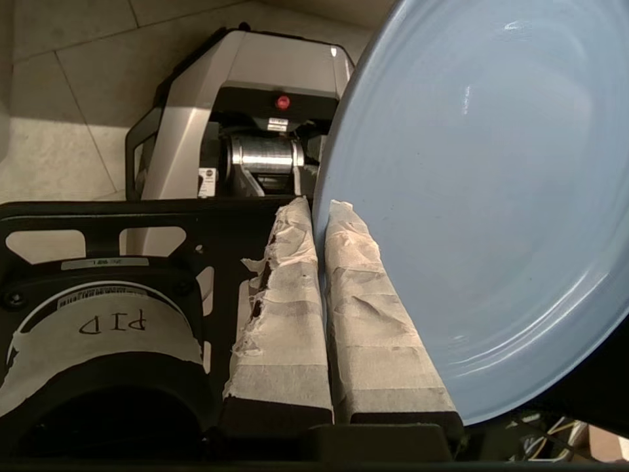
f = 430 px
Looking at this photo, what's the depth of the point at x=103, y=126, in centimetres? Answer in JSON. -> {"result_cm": 93.4}
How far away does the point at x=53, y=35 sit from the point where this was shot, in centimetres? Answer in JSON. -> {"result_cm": 83.0}
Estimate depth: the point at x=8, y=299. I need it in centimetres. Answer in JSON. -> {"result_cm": 19.0}
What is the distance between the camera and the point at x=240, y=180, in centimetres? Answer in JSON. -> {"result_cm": 89.3}
